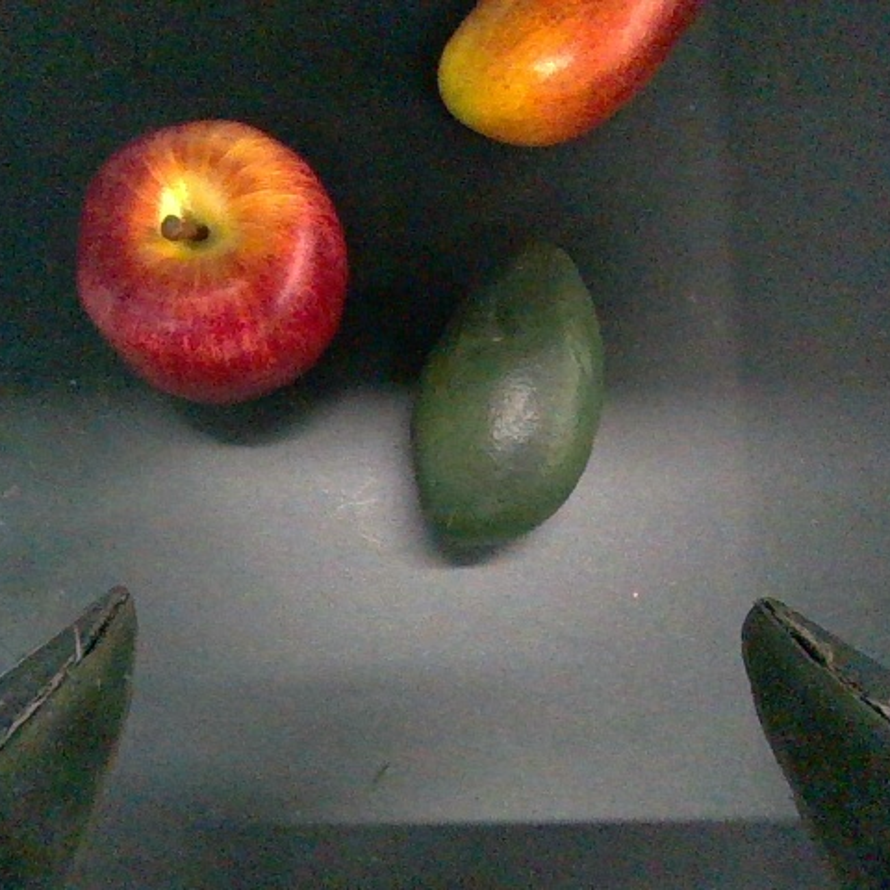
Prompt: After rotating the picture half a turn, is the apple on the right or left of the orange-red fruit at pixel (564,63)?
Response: Right.

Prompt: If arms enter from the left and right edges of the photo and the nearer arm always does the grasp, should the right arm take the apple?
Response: No.

